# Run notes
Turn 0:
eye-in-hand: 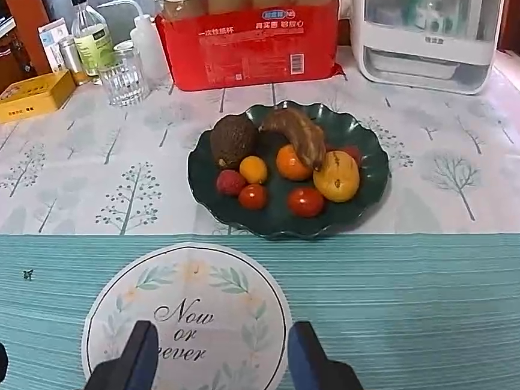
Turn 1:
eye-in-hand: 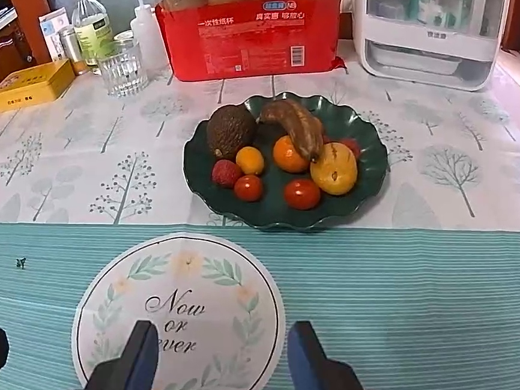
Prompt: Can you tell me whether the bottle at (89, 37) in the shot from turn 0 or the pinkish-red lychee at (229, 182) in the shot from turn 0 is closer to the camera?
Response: pinkish-red lychee

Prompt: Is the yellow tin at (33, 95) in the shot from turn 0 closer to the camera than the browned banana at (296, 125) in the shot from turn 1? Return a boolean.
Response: False

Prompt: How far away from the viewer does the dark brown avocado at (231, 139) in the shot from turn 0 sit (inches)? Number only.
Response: 16.6

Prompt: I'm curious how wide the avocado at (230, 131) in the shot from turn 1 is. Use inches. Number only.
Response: 2.6

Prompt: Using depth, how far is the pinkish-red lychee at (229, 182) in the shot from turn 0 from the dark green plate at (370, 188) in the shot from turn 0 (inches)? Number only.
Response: 6.3

